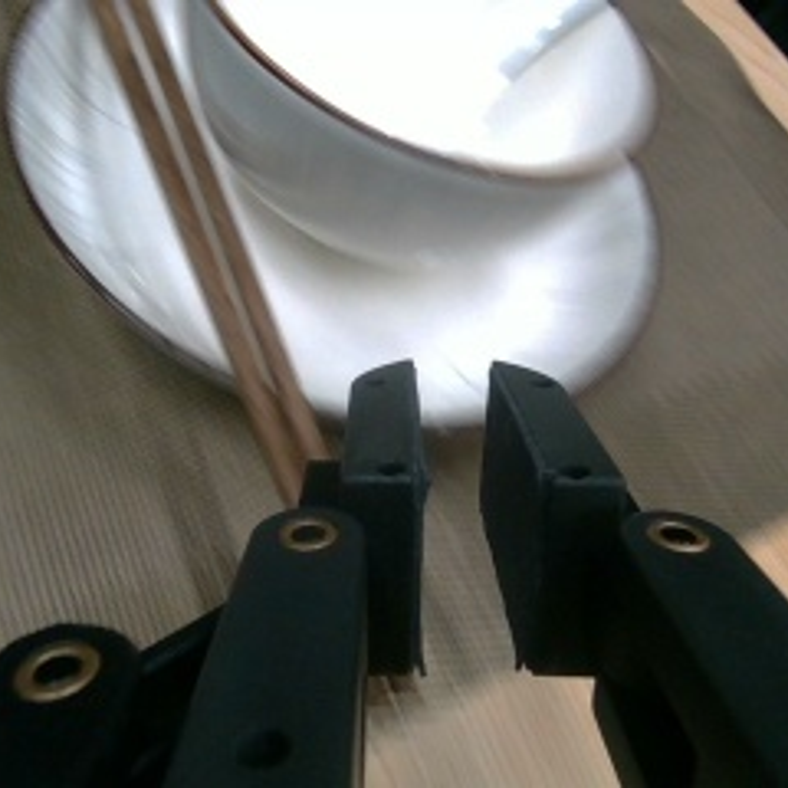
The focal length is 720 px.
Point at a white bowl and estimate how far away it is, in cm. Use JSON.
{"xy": [418, 155], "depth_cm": 13.5}
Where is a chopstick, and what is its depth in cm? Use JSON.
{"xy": [267, 382], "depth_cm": 15.9}
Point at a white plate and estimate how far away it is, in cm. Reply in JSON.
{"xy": [536, 306], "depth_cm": 21.3}
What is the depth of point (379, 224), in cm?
15.5
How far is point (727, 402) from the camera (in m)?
0.235
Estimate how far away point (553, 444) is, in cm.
8.1
